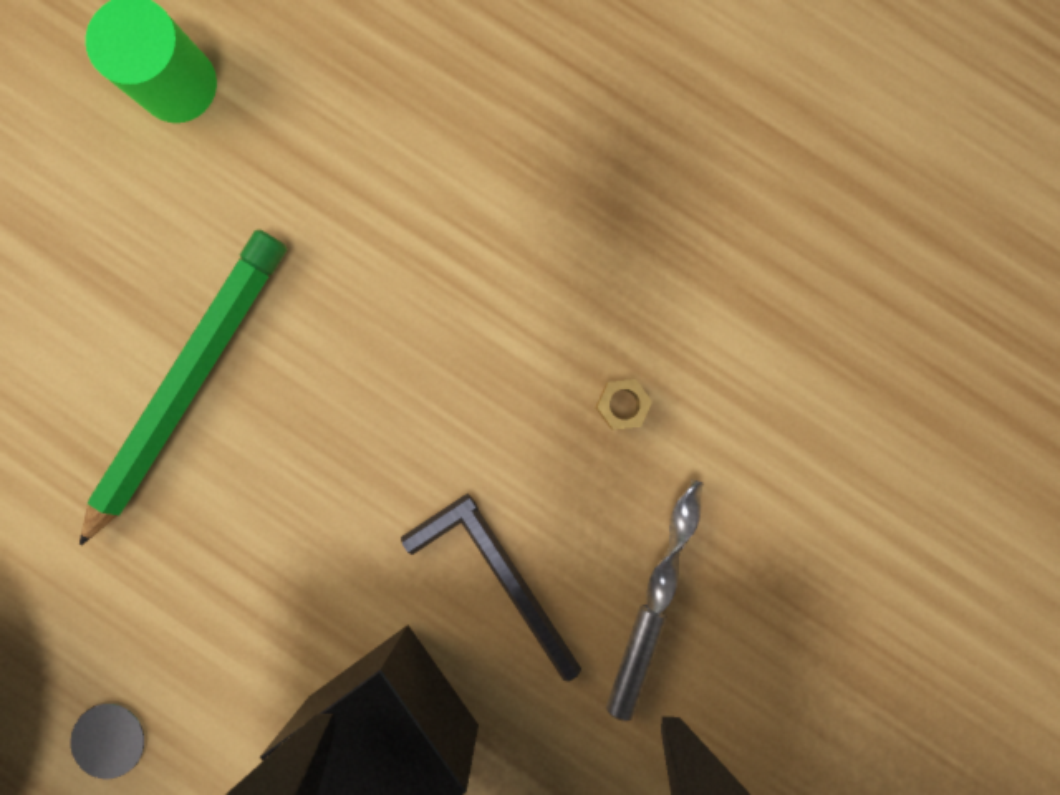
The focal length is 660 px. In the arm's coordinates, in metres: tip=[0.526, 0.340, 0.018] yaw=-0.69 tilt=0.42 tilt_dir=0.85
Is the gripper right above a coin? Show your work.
Coin: pixel (108, 739)
Where the gripper would land: (505, 652)
Offset right in the picture ≈ -0.107 m
Offset up in the picture ≈ -0.022 m
Picture right, in the arm's axes = (cos(yaw), sin(yaw)) = (cos(-0.69), sin(-0.69)) = (0.771, -0.637)
Picture up, in the arm's axes = (-sin(yaw), cos(yaw)) = (0.637, 0.771)
Move = offset right × picture right + offset up × picture up = -0.107 × (0.771, -0.637) + (-0.022) × (0.637, 0.771) = (-0.097, 0.051) m
New position = tip + move = (0.526, 0.340) + (-0.097, 0.051) = (0.429, 0.391) m
Distance to move = √((-0.097)² + 0.051²) = 0.110 m
Lined up (within 0.02 m)? 0.110 ≥ 0.02, so no
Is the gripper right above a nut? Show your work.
Nut: pixel (640, 398)
Where the gripper would land: (505, 652)
Offset right in the picture ≈ 0.037 m
Offset up in the picture ≈ 0.070 m
Picture right, in the arm's axes = (cos(yaw), sin(yaw)) = (cos(-0.69), sin(-0.69)) = (0.771, -0.637)
Picture up, in the arm's axes = (-sin(yaw), cos(yaw)) = (0.637, 0.771)
Move = offset right × picture right + offset up × picture up = 0.037 × (0.771, -0.637) + 0.070 × (0.637, 0.771) = (0.073, 0.030) m
New position = tip + move = (0.526, 0.340) + (0.073, 0.030) = (0.599, 0.370) m
Distance to move = √(0.073² + 0.030²) = 0.079 m
Lined up (within 0.02 m)? 0.079 ≥ 0.02, so no
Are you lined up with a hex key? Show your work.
Hex key: pixel (501, 570)
Where the gripper would land: (505, 652)
Offset right in the picture ≈ -0.001 m
Offset up in the picture ≈ 0.024 m
Picture right, in the arm's axes = (cos(yaw), sin(yaw)) = (cos(-0.69), sin(-0.69)) = (0.771, -0.637)
Picture up, in the arm's axes = (-sin(yaw), cos(yaw)) = (0.637, 0.771)
Move = offset right × picture right + offset up × picture up = -0.001 × (0.771, -0.637) + 0.024 × (0.637, 0.771) = (0.015, 0.019) m
New position = tip + move = (0.526, 0.340) + (0.015, 0.019) = (0.541, 0.359) m
Distance to move = √(0.015² + 0.019²) = 0.024 m
Lined up (within 0.02 m)? 0.024 ≥ 0.02, so no
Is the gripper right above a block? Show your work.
Block: pixel (391, 726)
Where the gripper would land: (505, 652)
Offset right in the picture ≈ -0.024 m
Offset up in the picture ≈ -0.004 m
Picture right, in the arm's axes = (cos(yaw), sin(yaw)) = (cos(-0.69), sin(-0.69)) = (0.771, -0.637)
Picture up, in the arm's axes = (-sin(yaw), cos(yaw)) = (0.637, 0.771)
Move = offset right × picture right + offset up × picture up = -0.024 × (0.771, -0.637) + (-0.004) × (0.637, 0.771) = (-0.021, 0.012) m
New position = tip + move = (0.526, 0.340) + (-0.021, 0.012) = (0.505, 0.352) m
Distance to move = √((-0.021)² + 0.012²) = 0.024 m
Lined up (within 0.02 m)? 0.024 ≥ 0.02, so no
